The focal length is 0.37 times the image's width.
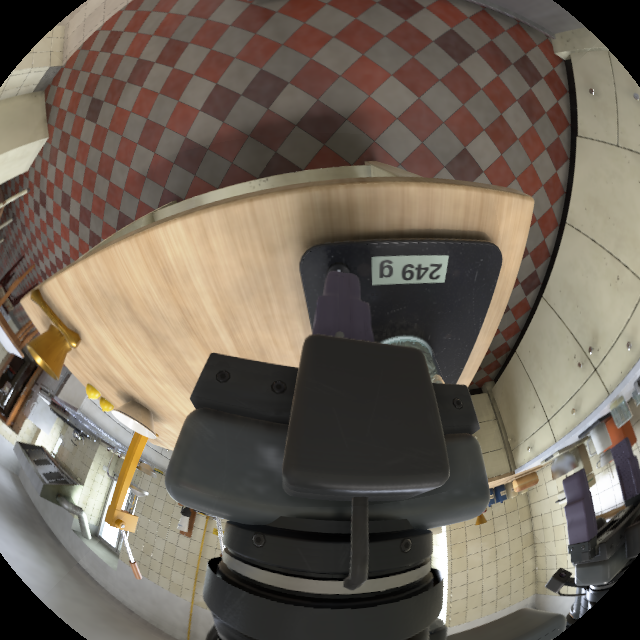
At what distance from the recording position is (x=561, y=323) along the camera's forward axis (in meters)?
0.824

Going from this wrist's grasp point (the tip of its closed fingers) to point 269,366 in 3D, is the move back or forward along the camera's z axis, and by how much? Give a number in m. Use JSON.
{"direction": "back", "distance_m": 0.083}

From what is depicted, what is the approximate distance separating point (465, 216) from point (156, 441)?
1.114 metres

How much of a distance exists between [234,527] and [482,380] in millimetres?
2210

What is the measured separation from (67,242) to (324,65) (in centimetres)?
210.1

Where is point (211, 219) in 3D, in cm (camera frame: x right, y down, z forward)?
(-8.9, -8.3, 17.0)

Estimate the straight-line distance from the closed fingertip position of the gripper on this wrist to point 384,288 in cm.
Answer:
4.6

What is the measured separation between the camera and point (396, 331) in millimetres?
210

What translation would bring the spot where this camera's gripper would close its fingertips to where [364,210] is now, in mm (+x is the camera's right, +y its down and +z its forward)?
(19, -60, 4)

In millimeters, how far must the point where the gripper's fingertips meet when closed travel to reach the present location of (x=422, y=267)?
68

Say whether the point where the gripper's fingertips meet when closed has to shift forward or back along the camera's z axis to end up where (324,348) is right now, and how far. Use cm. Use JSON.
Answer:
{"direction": "back", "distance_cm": 10.3}

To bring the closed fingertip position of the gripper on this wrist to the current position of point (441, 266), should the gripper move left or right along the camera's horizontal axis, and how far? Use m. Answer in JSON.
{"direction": "right", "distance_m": 0.080}

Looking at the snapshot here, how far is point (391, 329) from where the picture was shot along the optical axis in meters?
0.209

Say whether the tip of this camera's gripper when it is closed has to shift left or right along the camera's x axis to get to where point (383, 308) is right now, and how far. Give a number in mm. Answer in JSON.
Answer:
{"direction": "right", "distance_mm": 40}

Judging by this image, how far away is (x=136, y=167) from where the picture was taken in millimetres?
788

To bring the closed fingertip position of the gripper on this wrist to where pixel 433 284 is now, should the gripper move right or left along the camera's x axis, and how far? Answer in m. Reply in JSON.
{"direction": "right", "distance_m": 0.078}

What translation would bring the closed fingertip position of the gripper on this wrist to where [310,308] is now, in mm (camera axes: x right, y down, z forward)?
(-21, 10, 44)

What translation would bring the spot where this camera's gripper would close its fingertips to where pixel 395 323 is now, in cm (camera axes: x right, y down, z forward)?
(5.4, 2.3, 4.8)

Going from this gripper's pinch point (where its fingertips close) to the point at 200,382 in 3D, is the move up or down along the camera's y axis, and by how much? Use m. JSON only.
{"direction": "down", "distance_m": 0.039}

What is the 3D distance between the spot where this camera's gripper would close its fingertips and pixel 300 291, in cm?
6.3
